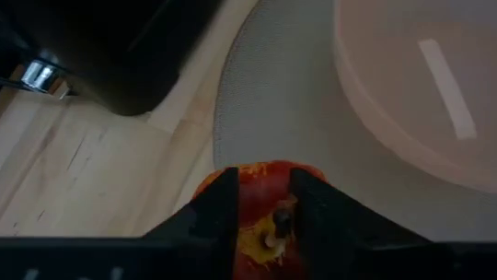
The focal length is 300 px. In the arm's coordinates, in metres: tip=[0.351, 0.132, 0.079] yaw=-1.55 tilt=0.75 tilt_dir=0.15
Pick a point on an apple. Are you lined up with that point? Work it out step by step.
Apple: pixel (262, 221)
Going straight down, the gripper lands at: (269, 183)
Gap right in the image ≈ -0.003 m
Gap up in the image ≈ -0.014 m
Image right, in the arm's axes = (cos(yaw), sin(yaw)) = (cos(-1.55), sin(-1.55)) = (0.021, -1.000)
Image up, in the arm's axes = (-sin(yaw), cos(yaw)) = (1.000, 0.021)
Move = gap right × image right + gap up × image up = -0.003 × (0.021, -1.000) + (-0.014) × (1.000, 0.021) = (-0.014, 0.003) m
Goal = tip + move = (0.351, 0.132) + (-0.014, 0.003) = (0.337, 0.135) m
Distance to move = √((-0.014)² + 0.003²) = 0.014 m
Lined up (within 0.02 m)? 0.014 < 0.02, so yes
